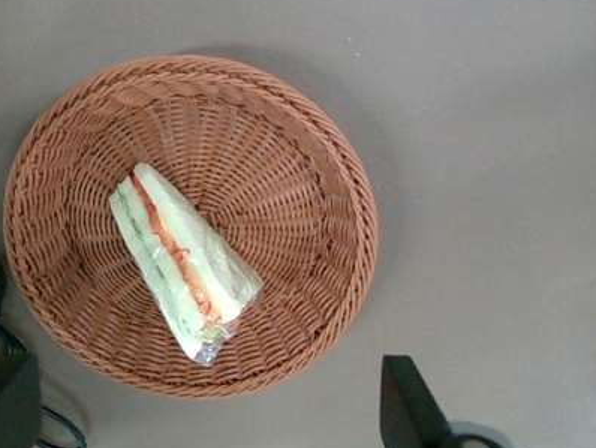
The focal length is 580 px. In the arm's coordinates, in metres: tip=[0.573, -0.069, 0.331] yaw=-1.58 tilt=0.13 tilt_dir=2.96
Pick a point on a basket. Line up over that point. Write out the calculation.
Basket: at (81, 132)
Where the gripper would land: (249, 128)
Error right in the image ≈ -0.130 m
Error up in the image ≈ 0.002 m
Image right, in the arm's axes = (cos(yaw), sin(yaw)) = (cos(-1.58), sin(-1.58)) = (-0.009, -1.000)
Image up, in the arm's axes = (-sin(yaw), cos(yaw)) = (1.000, -0.009)
Move = error right · image right + error up · image up = -0.130 · (-0.009, -1.000) + 0.002 · (1.000, -0.009) = (0.003, 0.130) m
Goal = tip + move = (0.573, -0.069) + (0.003, 0.130) = (0.576, 0.061) m
Length of the move = √(0.003² + 0.130²) = 0.130 m
Already lined up (within 0.02 m)? 0.130 ≥ 0.02, so no
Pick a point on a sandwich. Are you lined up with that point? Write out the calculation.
Sandwich: at (184, 258)
Where the gripper would land: (249, 128)
Error right in the image ≈ -0.045 m
Error up in the image ≈ -0.078 m
Image right, in the arm's axes = (cos(yaw), sin(yaw)) = (cos(-1.58), sin(-1.58)) = (-0.009, -1.000)
Image up, in the arm's axes = (-sin(yaw), cos(yaw)) = (1.000, -0.009)
Move = error right · image right + error up · image up = -0.045 · (-0.009, -1.000) + (-0.078) · (1.000, -0.009) = (-0.078, 0.046) m
Goal = tip + move = (0.573, -0.069) + (-0.078, 0.046) = (0.495, -0.023) m
Length of the move = √((-0.078)² + 0.046²) = 0.091 m
Lined up (within 0.02 m)? 0.091 ≥ 0.02, so no
